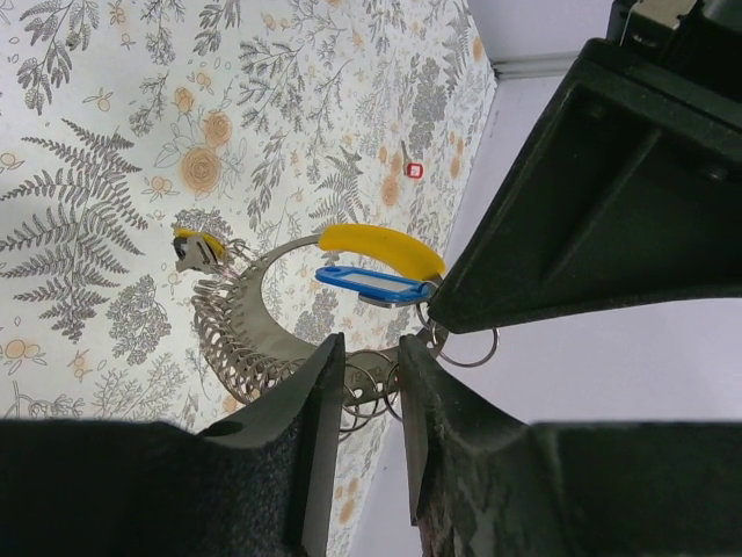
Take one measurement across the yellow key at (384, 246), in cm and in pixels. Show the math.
Real size ~ 1.5 cm
Edge pixels: (380, 260), (390, 229)
Size in pixels = sqrt((390 - 380)**2 + (260 - 229)**2) = 33 px
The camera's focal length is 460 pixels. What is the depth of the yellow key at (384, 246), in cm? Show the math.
Distance = focal length * real size / size in pixels = 460 * 1.5 / 33 = 20.9 cm
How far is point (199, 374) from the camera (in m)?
0.436
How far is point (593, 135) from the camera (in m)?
0.110
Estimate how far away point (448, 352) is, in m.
0.818
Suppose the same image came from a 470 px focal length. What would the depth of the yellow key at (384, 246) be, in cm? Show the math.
Distance = focal length * real size / size in pixels = 470 * 1.5 / 33 = 21.4 cm
